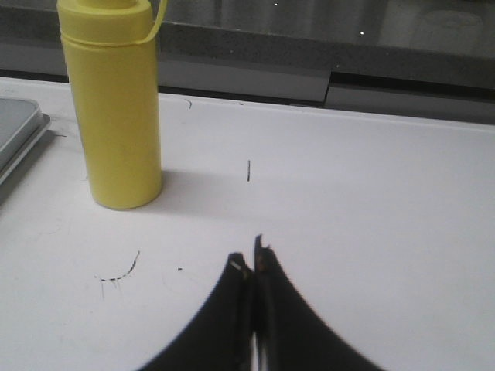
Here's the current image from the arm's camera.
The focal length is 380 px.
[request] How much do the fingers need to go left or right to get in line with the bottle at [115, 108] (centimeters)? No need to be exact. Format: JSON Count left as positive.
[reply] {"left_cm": 10}
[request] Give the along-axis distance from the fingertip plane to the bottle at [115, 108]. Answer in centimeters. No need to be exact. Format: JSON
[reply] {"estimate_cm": 17}
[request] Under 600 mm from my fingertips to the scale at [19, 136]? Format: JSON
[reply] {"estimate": true}
